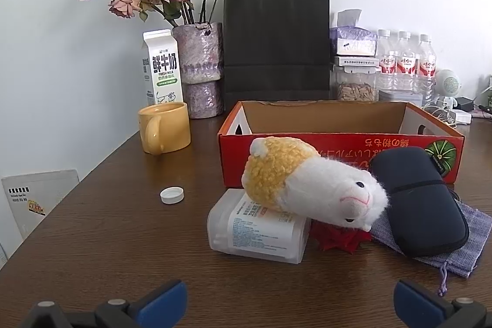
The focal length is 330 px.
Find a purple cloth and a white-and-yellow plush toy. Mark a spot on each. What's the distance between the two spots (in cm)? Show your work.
Purple cloth: at (461, 261), depth ~ 25.9 cm
White-and-yellow plush toy: at (286, 175), depth ~ 24.6 cm
Gap across the image ~ 17.1 cm
Depth gap = 25.9 - 24.6 = 1.3 cm
Straight-line distance = sqrt(gap across the image**2 + depth gap**2) = sqrt(17.1**2 + 1.3**2) = 17.1 cm
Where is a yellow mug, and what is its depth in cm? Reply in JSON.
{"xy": [165, 131], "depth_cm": 53.2}
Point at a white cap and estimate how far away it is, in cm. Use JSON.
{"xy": [173, 195], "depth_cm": 38.8}
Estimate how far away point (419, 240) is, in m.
0.268
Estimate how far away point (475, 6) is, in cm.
74.1
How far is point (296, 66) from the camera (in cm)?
72.5
